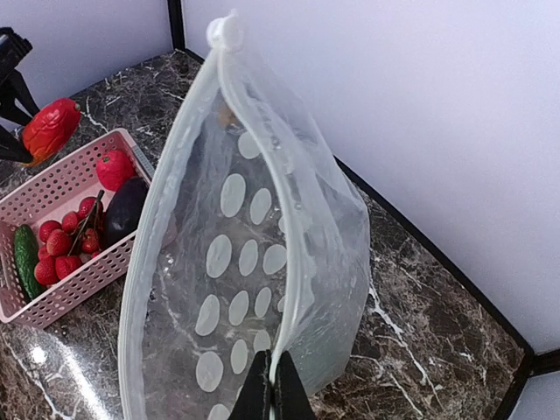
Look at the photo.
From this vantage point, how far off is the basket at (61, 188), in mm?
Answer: ~420 mm
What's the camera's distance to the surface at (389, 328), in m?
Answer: ~0.379 m
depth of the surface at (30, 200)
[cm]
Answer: ~38.3 cm
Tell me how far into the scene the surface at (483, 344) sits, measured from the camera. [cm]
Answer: ~36.4 cm
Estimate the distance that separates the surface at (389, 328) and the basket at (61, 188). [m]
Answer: ~0.562 m
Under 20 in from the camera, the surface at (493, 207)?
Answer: yes
